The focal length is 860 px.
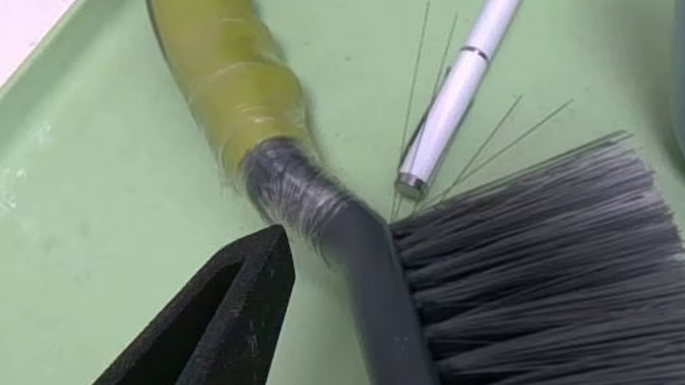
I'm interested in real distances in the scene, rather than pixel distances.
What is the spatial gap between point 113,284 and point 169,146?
0.045 metres

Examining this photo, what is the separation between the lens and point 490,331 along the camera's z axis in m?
0.174

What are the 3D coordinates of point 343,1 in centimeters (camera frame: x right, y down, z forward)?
(0.2, -5.9, 28.6)

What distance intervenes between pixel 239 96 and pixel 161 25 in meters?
0.042

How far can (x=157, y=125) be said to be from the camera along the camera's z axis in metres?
0.279

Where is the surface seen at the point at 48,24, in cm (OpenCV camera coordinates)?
(-9.2, -5.3, 31.5)

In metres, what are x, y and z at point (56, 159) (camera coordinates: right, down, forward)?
(-0.081, -0.008, 0.283)

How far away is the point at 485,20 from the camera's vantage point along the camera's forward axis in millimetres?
258

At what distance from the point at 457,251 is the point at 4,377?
0.131 meters

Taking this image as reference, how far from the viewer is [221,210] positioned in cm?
25.7

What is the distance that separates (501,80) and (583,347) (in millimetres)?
111

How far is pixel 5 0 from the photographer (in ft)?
1.069

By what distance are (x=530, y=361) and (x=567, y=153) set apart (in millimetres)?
86

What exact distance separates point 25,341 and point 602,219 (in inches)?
6.29

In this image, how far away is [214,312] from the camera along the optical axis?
0.342 feet

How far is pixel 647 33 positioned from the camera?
24.9 centimetres

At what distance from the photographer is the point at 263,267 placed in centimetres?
11.0

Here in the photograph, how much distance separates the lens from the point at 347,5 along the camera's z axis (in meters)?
0.284
